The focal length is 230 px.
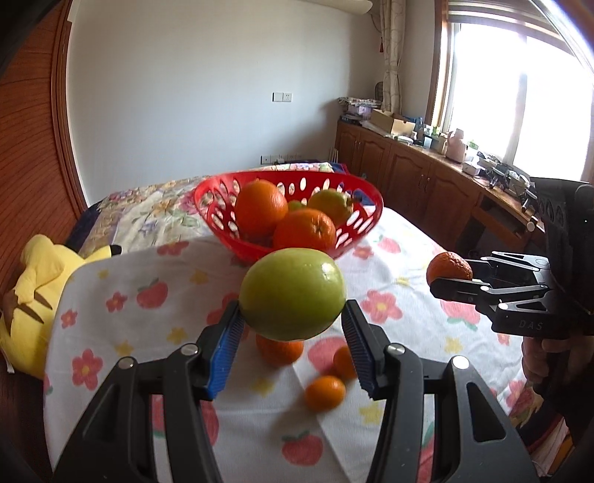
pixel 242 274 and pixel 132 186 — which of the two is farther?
pixel 132 186

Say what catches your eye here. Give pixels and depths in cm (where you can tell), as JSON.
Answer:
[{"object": "green apple", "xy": [292, 293], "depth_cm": 9.7}, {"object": "green fruit", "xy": [330, 205], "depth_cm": 30.2}, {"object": "red basket", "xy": [223, 219], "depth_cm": 31.5}, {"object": "yellow plush toy", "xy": [33, 289]}]

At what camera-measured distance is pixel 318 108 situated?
184.8 cm

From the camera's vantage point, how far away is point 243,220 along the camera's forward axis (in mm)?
300

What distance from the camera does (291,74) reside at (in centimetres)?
155.8

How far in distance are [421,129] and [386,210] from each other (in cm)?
149.8

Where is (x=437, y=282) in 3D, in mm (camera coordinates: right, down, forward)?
(115, 29, 158)

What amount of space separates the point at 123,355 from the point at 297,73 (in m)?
2.146

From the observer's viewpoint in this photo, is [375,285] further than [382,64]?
No

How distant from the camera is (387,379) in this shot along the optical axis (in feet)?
0.212

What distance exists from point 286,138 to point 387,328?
2.037 meters

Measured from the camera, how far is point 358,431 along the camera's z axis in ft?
0.491

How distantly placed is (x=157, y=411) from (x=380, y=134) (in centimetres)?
187.6

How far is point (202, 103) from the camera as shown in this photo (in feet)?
4.830

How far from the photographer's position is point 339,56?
153.8 cm

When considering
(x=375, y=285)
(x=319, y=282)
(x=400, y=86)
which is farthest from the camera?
(x=400, y=86)

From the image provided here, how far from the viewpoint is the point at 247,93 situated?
5.093ft

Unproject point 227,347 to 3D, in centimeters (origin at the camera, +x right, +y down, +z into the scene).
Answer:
(-2.8, 4.2, 8.5)
